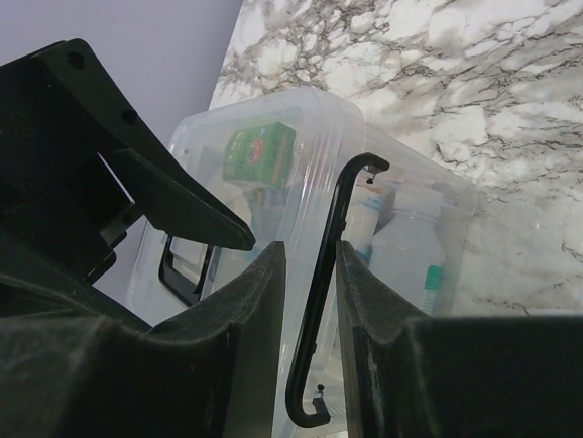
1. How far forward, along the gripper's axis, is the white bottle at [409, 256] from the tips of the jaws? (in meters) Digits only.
0.051
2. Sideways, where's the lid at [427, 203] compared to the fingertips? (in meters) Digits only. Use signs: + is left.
-0.074
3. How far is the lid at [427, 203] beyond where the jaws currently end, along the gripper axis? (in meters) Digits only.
0.084
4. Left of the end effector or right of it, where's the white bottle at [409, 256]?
right
